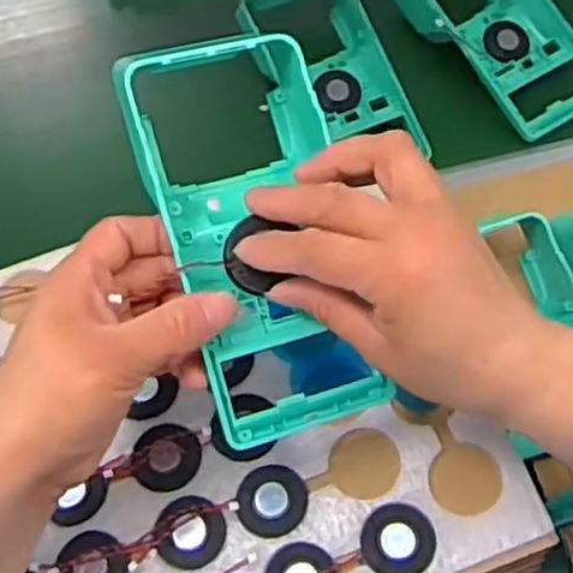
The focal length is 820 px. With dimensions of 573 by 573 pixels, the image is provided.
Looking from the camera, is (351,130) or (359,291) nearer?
(359,291)

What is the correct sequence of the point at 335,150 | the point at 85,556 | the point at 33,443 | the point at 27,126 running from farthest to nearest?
the point at 27,126 > the point at 85,556 > the point at 335,150 > the point at 33,443

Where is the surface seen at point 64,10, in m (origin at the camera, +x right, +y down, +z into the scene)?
(-0.240, -0.299, 0.901)

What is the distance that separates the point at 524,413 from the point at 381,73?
0.349 metres

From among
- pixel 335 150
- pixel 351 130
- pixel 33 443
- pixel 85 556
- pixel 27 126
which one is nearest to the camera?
pixel 33 443

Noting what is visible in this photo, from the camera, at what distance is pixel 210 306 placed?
0.336 metres

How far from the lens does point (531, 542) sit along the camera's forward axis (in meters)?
0.375

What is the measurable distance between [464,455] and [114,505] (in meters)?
0.172

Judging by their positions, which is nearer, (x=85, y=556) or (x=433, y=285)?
(x=433, y=285)

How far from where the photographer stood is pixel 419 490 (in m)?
0.384

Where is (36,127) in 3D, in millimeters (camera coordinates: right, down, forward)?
(-280, -178, 931)

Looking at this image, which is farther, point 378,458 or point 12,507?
point 378,458

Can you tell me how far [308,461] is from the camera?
39.7cm

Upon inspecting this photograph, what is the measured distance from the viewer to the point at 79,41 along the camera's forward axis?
3.019 ft

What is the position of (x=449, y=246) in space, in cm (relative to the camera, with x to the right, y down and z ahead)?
(6.3, -1.5, 31.1)

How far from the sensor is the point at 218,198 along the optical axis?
1.281ft

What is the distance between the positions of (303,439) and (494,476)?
0.309 ft

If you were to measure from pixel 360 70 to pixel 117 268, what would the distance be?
0.326 meters

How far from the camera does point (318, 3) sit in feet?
2.124

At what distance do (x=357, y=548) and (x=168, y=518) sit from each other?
0.299 ft

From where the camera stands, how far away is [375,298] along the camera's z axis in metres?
0.310

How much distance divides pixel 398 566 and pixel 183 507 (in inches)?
4.16

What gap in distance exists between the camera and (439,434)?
399mm
